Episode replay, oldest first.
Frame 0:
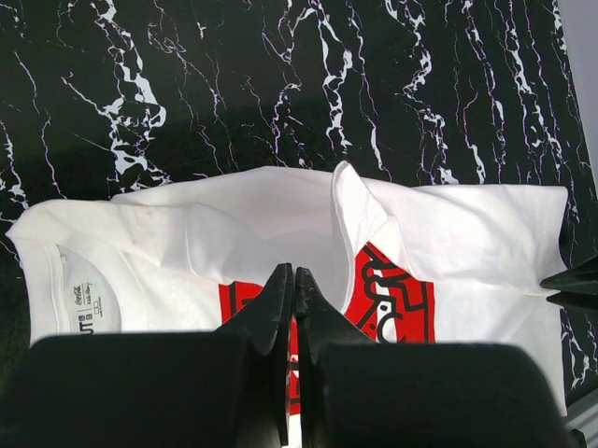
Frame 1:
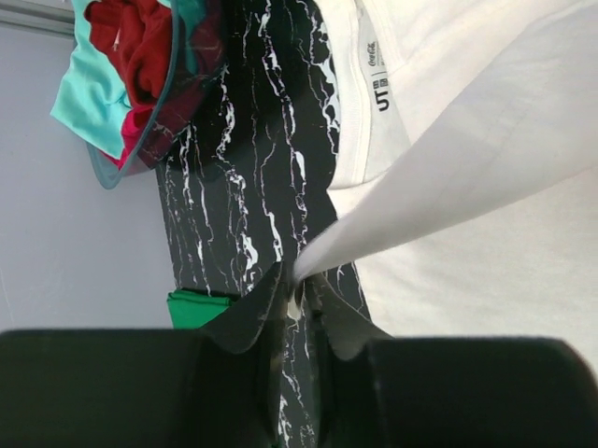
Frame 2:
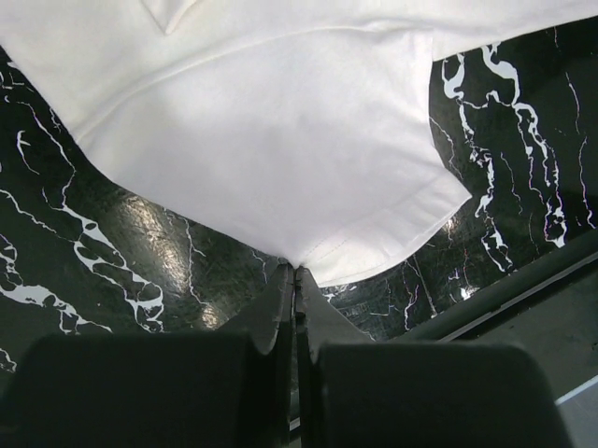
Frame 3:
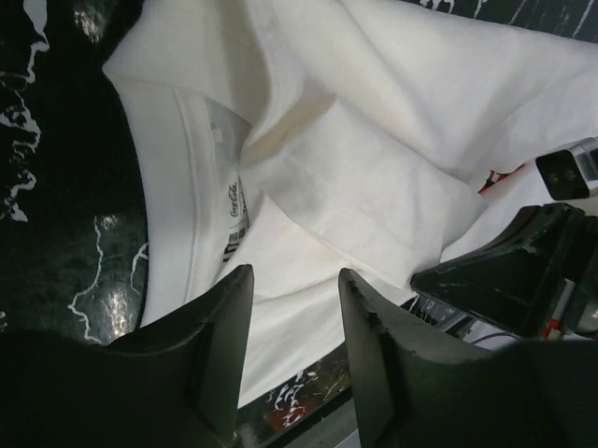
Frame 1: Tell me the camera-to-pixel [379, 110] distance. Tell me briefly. It's roughly 0.251 m from the lens.
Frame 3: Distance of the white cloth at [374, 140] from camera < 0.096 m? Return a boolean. False
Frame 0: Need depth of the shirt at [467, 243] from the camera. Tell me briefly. The depth is 0.460 m.
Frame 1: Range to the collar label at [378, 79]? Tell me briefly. Roughly 0.248 m.
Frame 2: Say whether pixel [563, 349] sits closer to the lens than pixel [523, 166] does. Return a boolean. False
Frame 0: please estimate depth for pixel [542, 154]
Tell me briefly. Estimated at 0.505 m.
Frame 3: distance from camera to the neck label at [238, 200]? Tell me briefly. That's 0.170 m.
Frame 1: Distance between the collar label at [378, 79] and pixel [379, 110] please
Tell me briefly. I'd say 0.020 m.
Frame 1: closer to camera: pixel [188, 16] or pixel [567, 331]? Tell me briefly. Pixel [567, 331] is nearer the lens.
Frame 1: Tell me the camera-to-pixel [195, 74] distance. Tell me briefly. Looks like 0.359 m.
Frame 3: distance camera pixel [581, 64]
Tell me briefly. Maybe 0.343 m.
